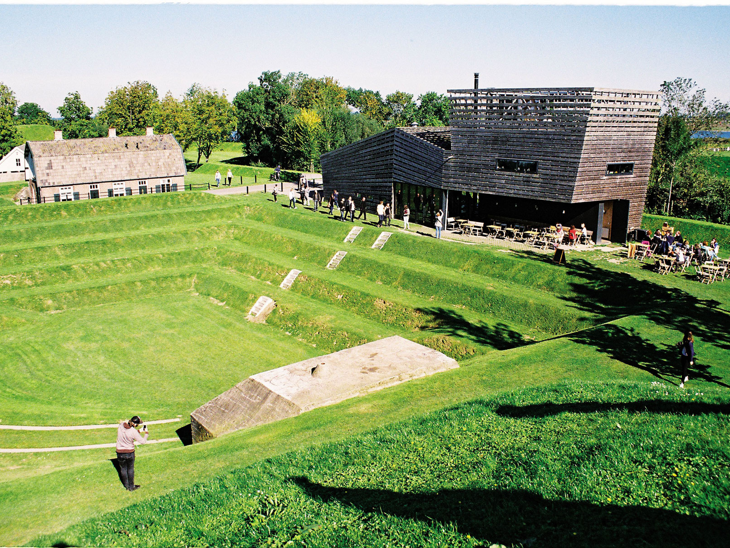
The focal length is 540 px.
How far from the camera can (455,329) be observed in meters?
23.5

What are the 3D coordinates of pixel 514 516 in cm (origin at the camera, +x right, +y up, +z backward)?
(227, -367, -828)

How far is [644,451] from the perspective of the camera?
9431 millimetres

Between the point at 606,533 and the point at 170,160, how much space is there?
5079 cm

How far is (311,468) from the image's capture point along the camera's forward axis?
432 inches

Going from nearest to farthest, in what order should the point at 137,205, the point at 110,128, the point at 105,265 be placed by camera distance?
the point at 105,265 → the point at 137,205 → the point at 110,128

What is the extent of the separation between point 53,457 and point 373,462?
33.8 ft

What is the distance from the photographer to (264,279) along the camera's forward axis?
32571mm

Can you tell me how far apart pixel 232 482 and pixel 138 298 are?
76.9 ft

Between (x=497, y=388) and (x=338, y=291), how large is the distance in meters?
14.7

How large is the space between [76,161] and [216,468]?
4230cm

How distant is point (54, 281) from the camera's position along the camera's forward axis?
31765 millimetres

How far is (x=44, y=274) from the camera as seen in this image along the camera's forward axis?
104 feet

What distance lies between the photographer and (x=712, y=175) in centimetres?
3783

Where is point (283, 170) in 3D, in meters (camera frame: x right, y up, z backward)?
(-11.07, 14.14, -73.91)

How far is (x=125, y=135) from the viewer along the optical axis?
237 feet

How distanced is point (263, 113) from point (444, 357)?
6745 centimetres

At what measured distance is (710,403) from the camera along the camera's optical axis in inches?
439

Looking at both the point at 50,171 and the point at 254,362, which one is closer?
the point at 254,362

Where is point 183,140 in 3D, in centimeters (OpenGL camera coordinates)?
(-2296, 1687, -6848)

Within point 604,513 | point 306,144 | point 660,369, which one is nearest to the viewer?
point 604,513

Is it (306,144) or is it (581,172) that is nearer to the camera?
(581,172)

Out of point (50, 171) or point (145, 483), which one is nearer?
point (145, 483)
